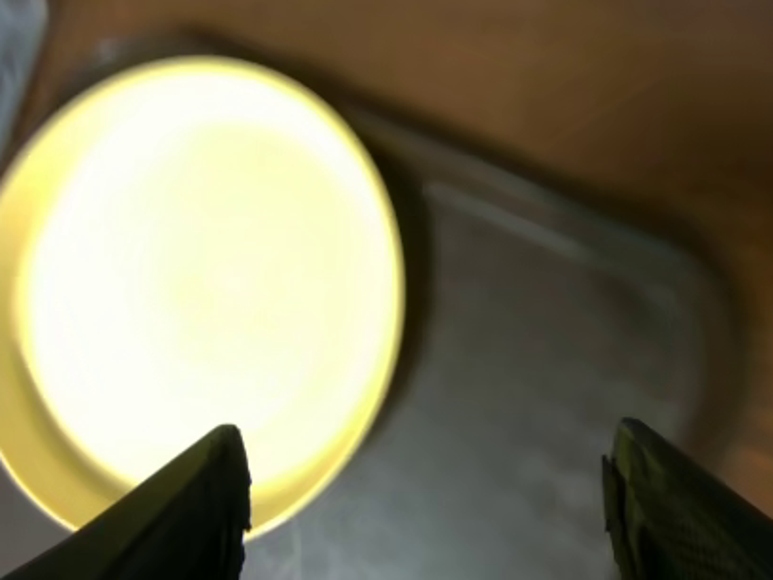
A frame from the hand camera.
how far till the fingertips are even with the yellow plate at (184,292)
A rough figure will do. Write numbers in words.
fifteen centimetres
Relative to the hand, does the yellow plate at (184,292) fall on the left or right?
left
